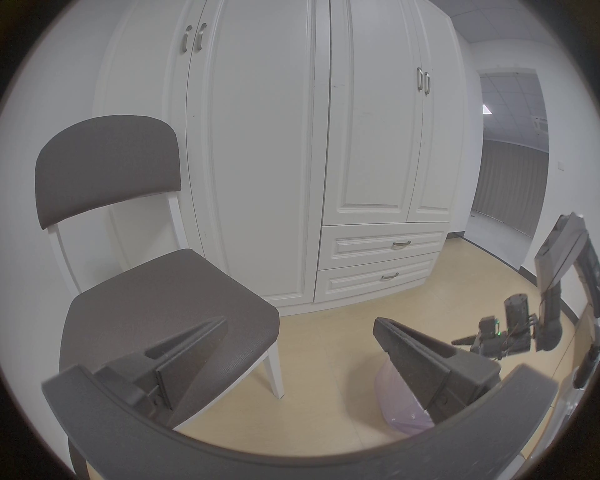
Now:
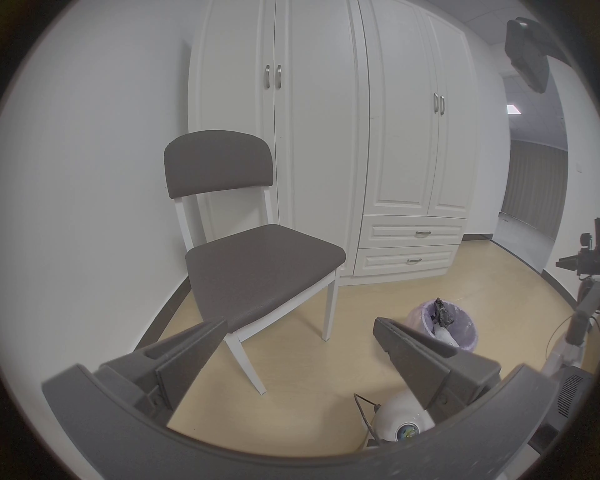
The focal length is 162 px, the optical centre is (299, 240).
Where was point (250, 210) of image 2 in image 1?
[161, 227]
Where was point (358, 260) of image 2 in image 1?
[319, 284]
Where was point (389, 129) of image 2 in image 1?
[358, 104]
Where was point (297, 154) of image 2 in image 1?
[217, 139]
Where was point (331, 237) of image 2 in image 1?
[278, 259]
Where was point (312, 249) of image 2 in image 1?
[216, 314]
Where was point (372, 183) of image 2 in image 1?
[335, 181]
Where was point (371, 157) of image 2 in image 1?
[332, 142]
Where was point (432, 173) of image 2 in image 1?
[414, 167]
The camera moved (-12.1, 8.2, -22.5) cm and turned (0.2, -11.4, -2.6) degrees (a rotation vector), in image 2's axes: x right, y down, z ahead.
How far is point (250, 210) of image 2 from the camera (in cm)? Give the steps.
In image 1: (161, 227)
Lens distortion: too large to triangulate
Depth: about 72.0 cm
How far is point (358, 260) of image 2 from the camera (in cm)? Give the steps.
In image 1: (319, 284)
Lens distortion: small
Corrected for the turn = (319, 284) rotated by (-0.2, 11.4, 2.6) degrees = (351, 288)
Shift in y = 288 - 260 = 28 px
Pixels from centre = 288 - 240 = 48 px
Depth = (focal length * move down - pixels from centre * move ahead) / shift = (162 * 8.2 - 48 * (-22.5)) / 28 = (1328.4 - (-1080)) / 28 = 2408.4 / 28 = 86.0 cm
